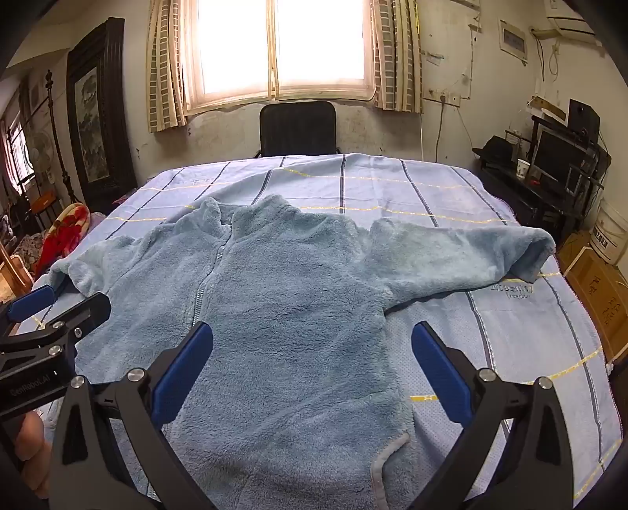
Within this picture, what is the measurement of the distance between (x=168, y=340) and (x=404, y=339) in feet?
0.73

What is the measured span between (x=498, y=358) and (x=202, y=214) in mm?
426

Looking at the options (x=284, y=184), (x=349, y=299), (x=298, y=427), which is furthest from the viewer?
(x=284, y=184)

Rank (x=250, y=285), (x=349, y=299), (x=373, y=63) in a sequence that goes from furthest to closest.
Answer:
1. (x=373, y=63)
2. (x=250, y=285)
3. (x=349, y=299)

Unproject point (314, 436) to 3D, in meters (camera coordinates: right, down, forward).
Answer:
(0.003, 0.120, 0.130)

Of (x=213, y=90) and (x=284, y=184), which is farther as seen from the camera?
(x=213, y=90)

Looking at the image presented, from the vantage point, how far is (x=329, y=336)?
0.19m

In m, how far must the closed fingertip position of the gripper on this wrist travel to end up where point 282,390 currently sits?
0.07

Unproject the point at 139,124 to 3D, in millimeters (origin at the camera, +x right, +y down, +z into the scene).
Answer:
(-1173, -912, 1150)

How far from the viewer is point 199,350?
0.296 feet

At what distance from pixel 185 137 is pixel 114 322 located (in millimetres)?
1462

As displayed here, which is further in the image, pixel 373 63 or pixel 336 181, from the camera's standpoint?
pixel 373 63

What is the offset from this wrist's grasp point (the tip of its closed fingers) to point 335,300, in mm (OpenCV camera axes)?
(22, 4, 95)

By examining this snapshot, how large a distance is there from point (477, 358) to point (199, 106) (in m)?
1.65

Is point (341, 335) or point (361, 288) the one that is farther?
point (361, 288)

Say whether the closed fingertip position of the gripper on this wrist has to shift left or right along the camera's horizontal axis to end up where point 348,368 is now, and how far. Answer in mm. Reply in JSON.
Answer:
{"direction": "right", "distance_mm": 27}

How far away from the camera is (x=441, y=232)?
323 millimetres

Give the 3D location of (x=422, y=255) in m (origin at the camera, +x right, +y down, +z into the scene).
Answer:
(0.142, -0.002, 0.286)

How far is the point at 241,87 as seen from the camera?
44.04 inches

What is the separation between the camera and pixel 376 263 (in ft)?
0.85

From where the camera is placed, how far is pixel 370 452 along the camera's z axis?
0.12 meters

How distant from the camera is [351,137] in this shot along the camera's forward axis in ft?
4.08

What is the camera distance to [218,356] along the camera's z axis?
0.600 feet

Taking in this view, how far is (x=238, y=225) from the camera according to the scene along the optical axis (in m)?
0.33

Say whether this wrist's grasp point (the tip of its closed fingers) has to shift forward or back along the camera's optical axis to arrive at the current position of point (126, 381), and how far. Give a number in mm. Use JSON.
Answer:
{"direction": "back", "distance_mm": 74}

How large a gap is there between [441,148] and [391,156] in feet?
1.06

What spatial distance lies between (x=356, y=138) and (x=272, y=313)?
4.245ft
